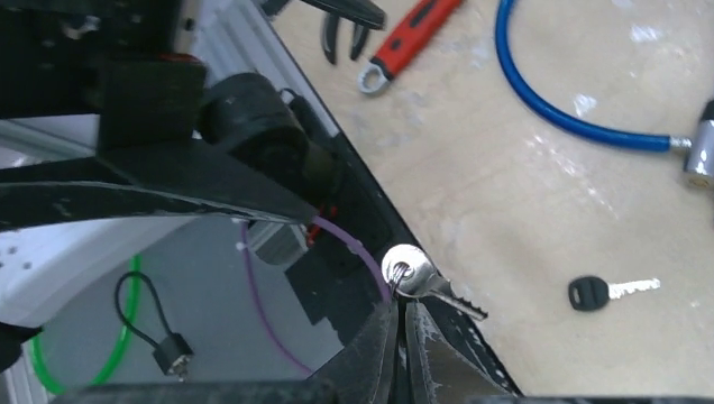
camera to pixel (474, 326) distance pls Its depth is about 38.7 centimeters.
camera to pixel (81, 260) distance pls Its depth is about 38.1 centimeters.
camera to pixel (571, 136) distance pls Its depth is about 38.1 centimeters.
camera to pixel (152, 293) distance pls Its depth is about 58.3 centimeters.
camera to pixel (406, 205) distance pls Its depth is about 44.8 centimeters.
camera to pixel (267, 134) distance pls Its depth is about 36.9 centimeters.
